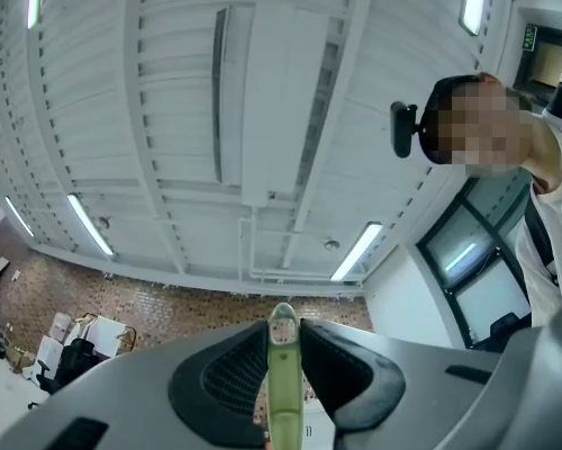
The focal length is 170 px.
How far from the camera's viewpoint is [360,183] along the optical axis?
1922 mm

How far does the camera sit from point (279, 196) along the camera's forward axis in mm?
2034

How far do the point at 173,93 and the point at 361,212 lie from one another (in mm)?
2515

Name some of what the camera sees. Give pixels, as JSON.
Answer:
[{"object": "pale green toilet brush handle", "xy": [282, 393]}]

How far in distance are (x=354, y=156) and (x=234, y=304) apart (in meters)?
2.703

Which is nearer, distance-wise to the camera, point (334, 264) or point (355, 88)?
point (355, 88)

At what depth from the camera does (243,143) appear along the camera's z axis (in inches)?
50.08

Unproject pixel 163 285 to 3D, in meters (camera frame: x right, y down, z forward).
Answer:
(-2.077, 1.038, 2.535)

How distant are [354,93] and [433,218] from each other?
1.950m

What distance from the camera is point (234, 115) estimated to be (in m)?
1.160

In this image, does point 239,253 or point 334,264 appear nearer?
point 239,253

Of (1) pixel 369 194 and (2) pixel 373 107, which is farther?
(1) pixel 369 194

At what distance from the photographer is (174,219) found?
7.120 feet

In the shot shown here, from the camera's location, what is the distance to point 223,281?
2.808 metres

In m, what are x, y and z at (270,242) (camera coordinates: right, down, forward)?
(-0.160, 0.263, 2.547)

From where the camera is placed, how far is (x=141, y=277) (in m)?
2.505

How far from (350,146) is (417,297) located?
212.8 cm

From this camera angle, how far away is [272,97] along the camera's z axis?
1.070 m
